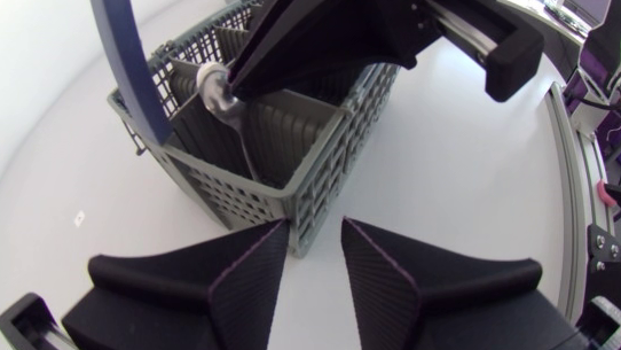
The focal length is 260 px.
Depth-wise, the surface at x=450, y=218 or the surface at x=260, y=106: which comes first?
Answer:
surface at x=260, y=106
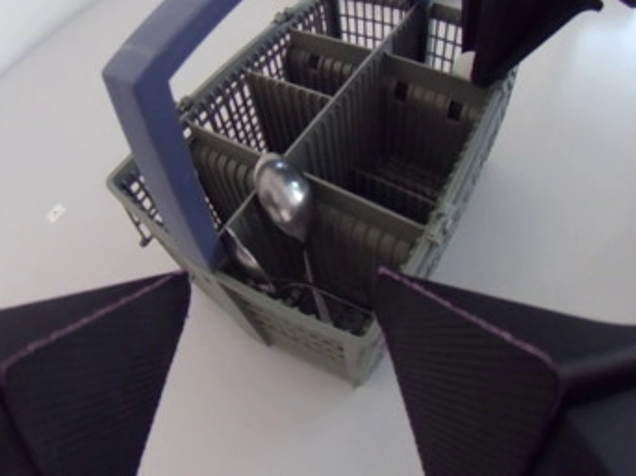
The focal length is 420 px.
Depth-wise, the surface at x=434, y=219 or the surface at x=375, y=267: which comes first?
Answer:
surface at x=434, y=219
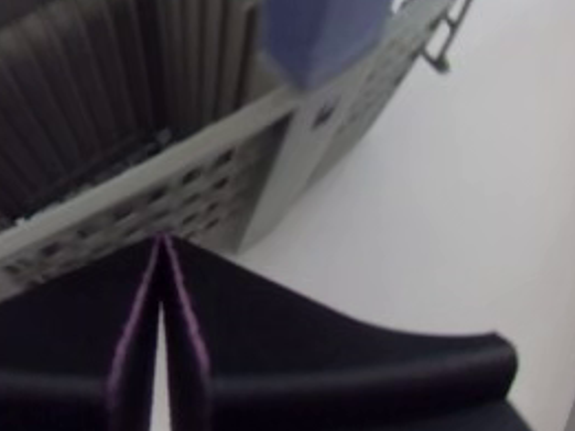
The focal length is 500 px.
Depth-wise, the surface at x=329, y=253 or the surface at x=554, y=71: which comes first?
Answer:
surface at x=329, y=253
